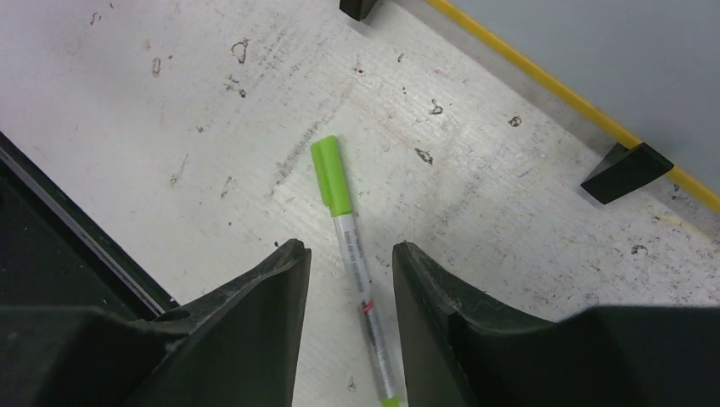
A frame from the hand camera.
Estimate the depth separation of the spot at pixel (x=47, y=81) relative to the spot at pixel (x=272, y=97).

45 mm

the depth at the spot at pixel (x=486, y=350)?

46 mm

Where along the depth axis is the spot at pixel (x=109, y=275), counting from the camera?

239 mm

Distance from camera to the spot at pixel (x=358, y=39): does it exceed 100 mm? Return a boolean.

true

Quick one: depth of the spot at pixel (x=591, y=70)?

134 mm

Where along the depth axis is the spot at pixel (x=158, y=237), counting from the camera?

227 mm

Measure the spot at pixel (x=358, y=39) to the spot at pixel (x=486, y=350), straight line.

179 mm

